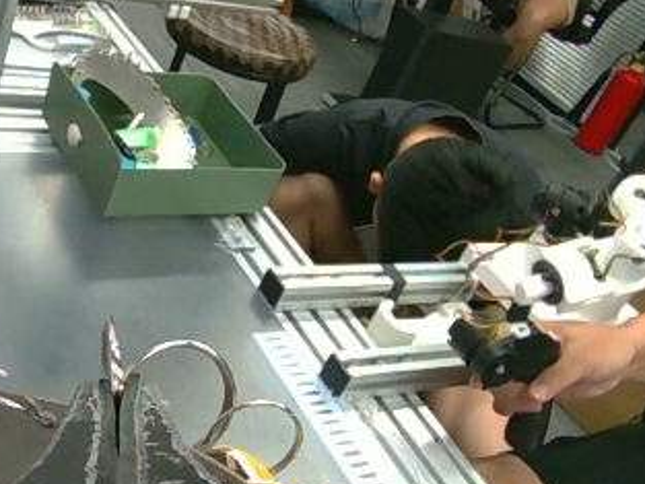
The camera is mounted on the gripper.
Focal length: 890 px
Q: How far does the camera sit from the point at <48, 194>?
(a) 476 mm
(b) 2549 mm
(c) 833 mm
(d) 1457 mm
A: (c)
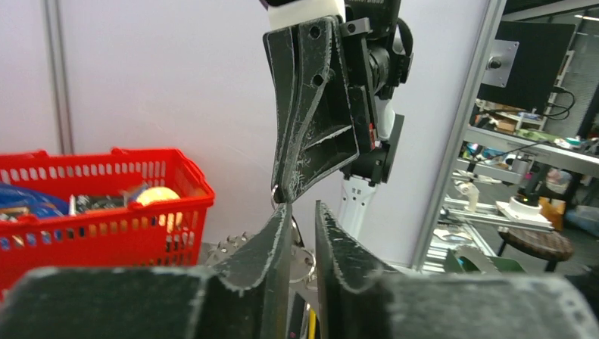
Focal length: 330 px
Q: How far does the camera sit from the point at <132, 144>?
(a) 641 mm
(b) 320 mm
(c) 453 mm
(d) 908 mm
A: (d)
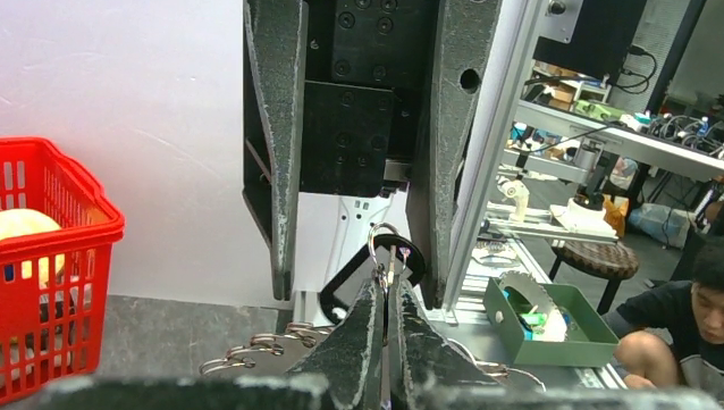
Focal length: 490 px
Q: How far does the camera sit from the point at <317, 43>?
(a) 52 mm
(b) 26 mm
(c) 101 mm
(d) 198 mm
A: (d)
